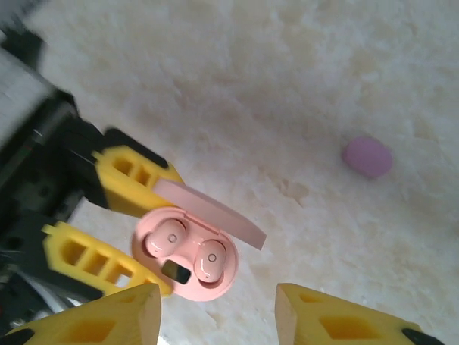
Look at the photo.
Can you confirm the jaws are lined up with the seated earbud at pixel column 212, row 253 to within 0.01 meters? No.
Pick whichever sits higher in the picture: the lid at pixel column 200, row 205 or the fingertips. The lid at pixel column 200, row 205.
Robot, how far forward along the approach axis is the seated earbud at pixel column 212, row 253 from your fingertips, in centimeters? 5.4 centimeters.
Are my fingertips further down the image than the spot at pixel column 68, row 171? Yes.
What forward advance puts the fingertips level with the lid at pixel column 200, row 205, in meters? 0.046 meters.
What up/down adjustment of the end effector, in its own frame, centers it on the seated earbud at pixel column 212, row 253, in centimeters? 2.6 centimeters down.
